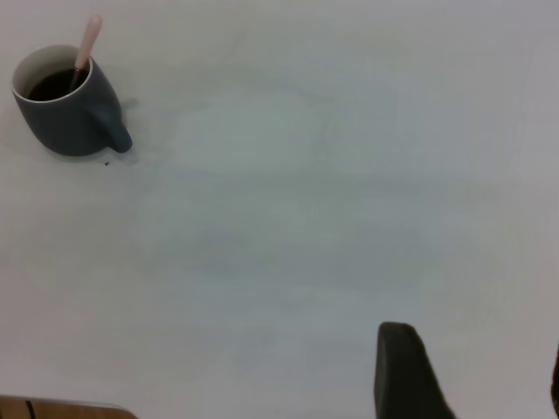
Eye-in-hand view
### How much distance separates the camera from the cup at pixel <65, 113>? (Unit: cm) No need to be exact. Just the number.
54

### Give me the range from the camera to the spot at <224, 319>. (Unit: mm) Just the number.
495

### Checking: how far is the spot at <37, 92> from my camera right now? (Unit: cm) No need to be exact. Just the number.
56

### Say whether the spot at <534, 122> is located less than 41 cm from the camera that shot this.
no

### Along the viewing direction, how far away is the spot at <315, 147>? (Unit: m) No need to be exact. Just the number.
0.58

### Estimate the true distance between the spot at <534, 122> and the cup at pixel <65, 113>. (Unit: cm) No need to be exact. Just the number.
50

